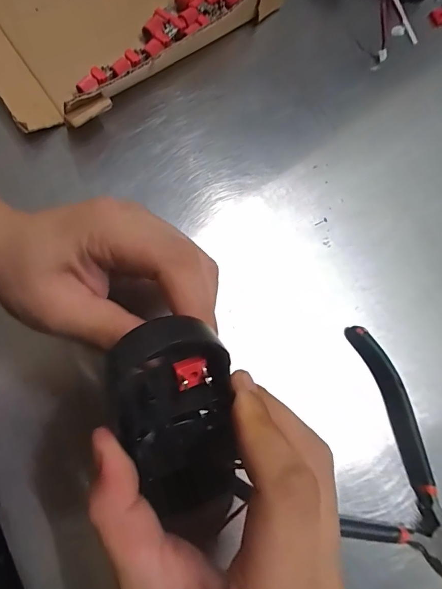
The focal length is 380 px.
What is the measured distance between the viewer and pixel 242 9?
0.962ft

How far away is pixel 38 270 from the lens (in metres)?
0.161

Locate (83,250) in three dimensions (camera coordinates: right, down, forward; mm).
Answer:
(-65, -20, 161)

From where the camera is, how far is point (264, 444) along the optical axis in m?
0.143

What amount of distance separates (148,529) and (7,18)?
380 mm

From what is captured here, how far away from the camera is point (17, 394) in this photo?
0.299m

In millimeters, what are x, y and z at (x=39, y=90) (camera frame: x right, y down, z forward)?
(-150, -165, 271)

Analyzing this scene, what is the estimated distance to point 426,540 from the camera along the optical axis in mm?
255

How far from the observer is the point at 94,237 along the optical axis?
0.158m

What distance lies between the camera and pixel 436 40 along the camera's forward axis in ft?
1.159

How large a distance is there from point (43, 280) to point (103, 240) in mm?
35

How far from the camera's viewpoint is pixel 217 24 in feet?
0.932

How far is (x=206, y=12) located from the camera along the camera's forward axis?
0.300 m

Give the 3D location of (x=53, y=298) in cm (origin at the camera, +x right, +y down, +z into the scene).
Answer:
(-7.9, 0.1, 16.0)
